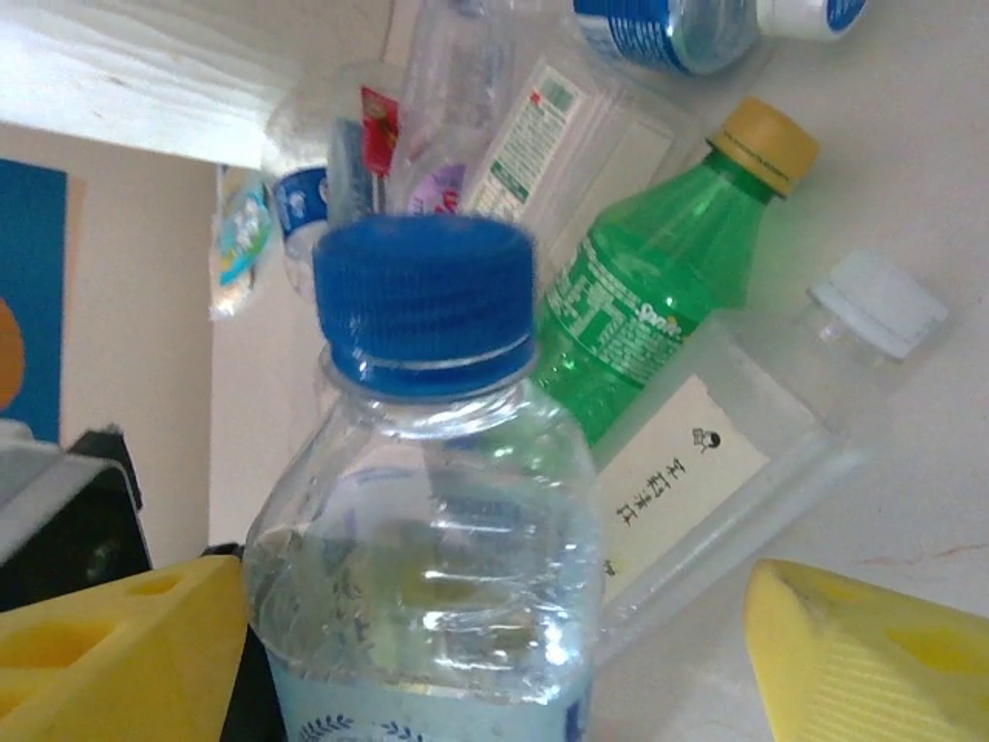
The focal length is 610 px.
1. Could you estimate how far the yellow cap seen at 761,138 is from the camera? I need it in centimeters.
The depth is 18.2 centimeters.
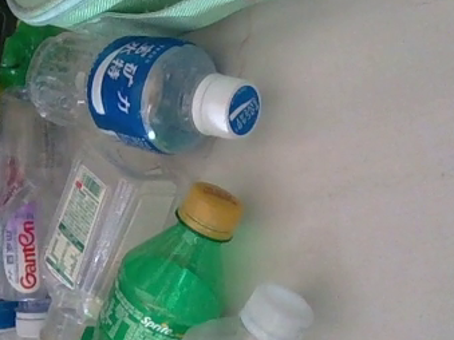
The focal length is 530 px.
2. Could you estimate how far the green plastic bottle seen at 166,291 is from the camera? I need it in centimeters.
The depth is 26.6 centimeters.
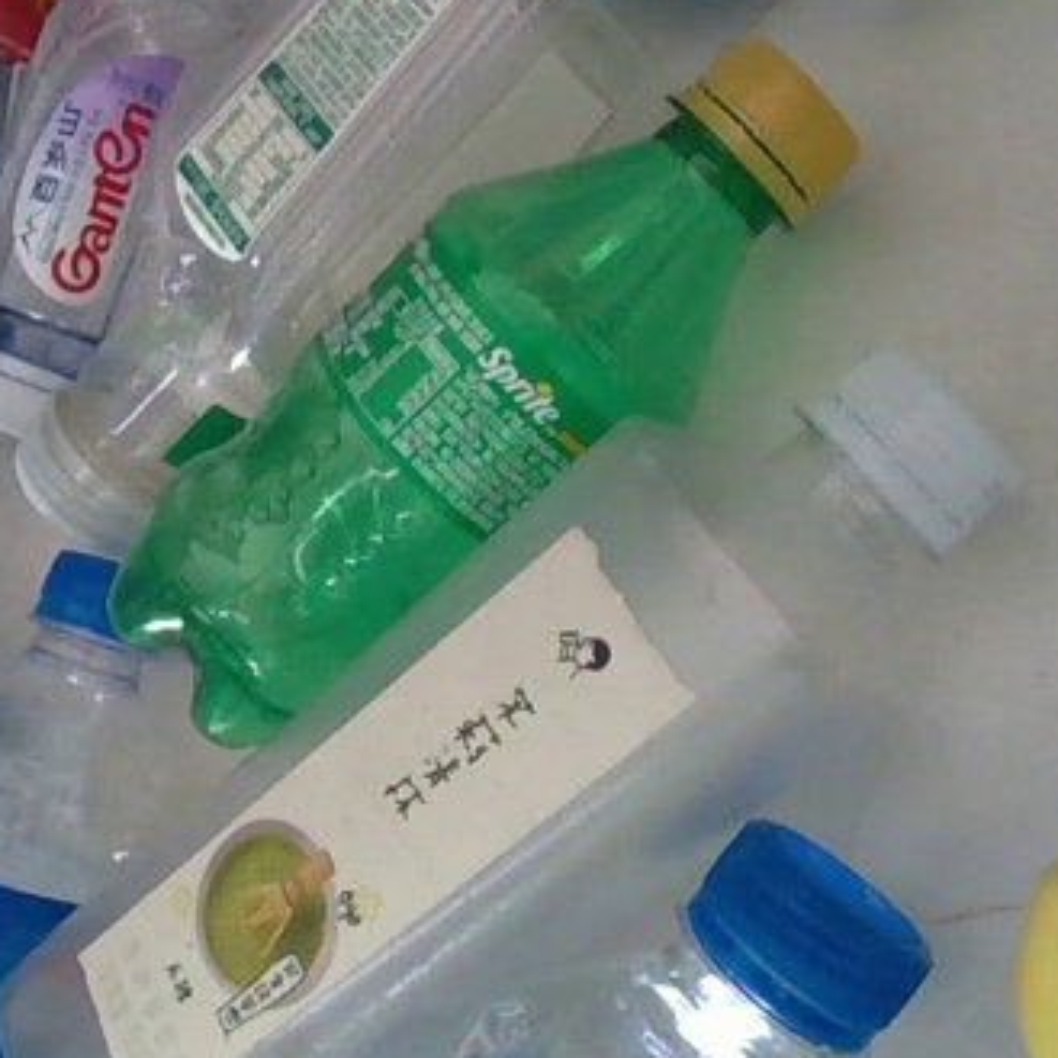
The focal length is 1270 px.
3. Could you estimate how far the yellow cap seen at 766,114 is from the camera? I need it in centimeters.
The depth is 20.9 centimeters.
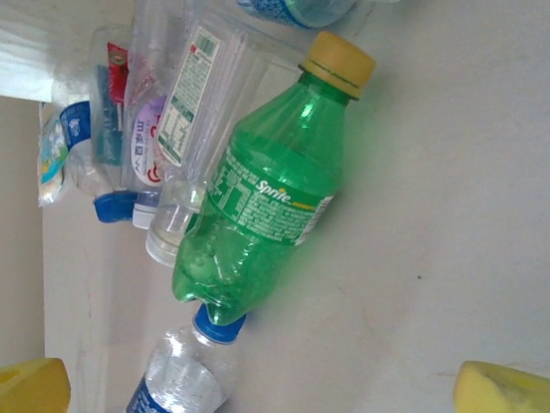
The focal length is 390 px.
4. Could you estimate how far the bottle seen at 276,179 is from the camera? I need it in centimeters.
The depth is 17.5 centimeters.
